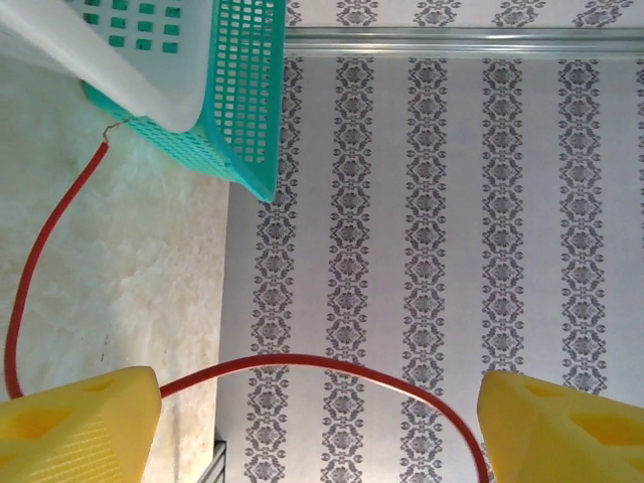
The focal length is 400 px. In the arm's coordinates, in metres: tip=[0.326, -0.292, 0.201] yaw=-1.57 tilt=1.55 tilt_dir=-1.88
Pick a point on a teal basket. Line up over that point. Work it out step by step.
Teal basket: at (239, 110)
Going straight down, the gripper lands: left of the image
Error right in the image ≈ 0.414 m
Error up in the image ≈ -0.126 m
Image right, in the arm's axes = (cos(yaw), sin(yaw)) = (cos(-1.57), sin(-1.57)) = (0.001, -1.000)
Image up, in the arm's axes = (-sin(yaw), cos(yaw)) = (1.000, 0.001)
Move = error right * image right + error up * image up = 0.414 * (0.001, -1.000) + (-0.126) * (1.000, 0.001) = (-0.126, -0.414) m
Target = tip + move = (0.326, -0.292) + (-0.126, -0.414) = (0.200, -0.706) m
Length of the move = sqrt((-0.126)^2 + (-0.414)^2) = 0.433 m
Lined up to begin with (within 0.02 m)? 0.433 >= 0.02, so no
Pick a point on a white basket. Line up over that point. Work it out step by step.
White basket: at (142, 50)
Going straight down, the gripper lands: left of the image
Error right in the image ≈ 0.180 m
Error up in the image ≈ 0.018 m
Image right, in the arm's axes = (cos(yaw), sin(yaw)) = (cos(-1.57), sin(-1.57)) = (0.001, -1.000)
Image up, in the arm's axes = (-sin(yaw), cos(yaw)) = (1.000, 0.001)
Move = error right * image right + error up * image up = 0.180 * (0.001, -1.000) + 0.018 * (1.000, 0.001) = (0.018, -0.180) m
Target = tip + move = (0.326, -0.292) + (0.018, -0.180) = (0.344, -0.472) m
Length of the move = sqrt(0.018^2 + (-0.180)^2) = 0.181 m
Lined up to begin with (within 0.02 m)? 0.181 >= 0.02, so no
